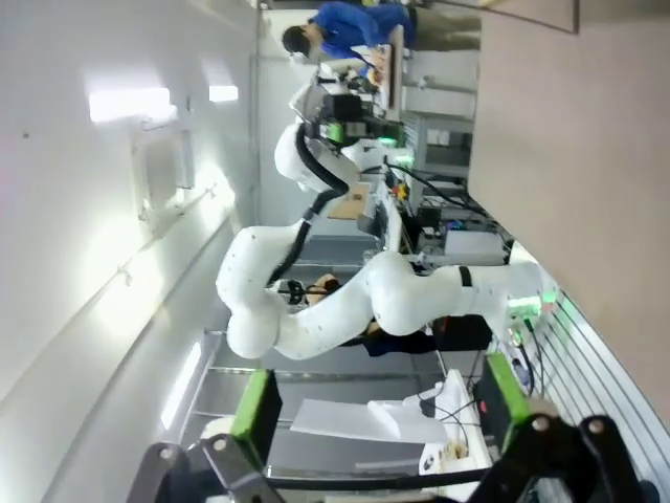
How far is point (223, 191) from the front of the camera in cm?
388.4

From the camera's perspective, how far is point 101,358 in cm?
204.5

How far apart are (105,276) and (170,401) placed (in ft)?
4.50

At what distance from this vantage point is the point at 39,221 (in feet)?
4.95

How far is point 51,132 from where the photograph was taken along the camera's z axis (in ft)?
4.95

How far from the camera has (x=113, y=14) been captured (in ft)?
5.72

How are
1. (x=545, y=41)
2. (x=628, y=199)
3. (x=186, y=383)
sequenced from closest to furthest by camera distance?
(x=628, y=199) < (x=545, y=41) < (x=186, y=383)

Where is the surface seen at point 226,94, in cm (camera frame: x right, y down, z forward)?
(-108.6, -179.9, 375.5)

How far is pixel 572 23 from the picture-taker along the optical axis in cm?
34.9

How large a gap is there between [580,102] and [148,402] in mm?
3090

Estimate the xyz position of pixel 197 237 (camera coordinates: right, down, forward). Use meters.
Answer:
(-1.190, -0.222, 3.350)

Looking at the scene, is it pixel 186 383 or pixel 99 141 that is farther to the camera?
pixel 186 383

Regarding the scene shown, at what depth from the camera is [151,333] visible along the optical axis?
9.011ft

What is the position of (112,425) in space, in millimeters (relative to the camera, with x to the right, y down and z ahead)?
(-1443, 1104, 2112)

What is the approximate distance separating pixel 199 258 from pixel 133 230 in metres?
1.25

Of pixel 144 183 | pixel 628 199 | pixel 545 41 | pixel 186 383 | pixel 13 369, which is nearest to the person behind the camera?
pixel 628 199

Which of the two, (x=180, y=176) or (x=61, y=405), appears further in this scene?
(x=180, y=176)

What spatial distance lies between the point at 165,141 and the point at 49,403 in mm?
2057

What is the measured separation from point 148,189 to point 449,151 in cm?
204.5

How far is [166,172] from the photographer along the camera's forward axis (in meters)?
2.75

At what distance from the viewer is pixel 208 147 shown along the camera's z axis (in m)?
3.48

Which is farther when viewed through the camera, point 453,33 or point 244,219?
point 244,219

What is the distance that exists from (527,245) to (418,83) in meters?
1.48
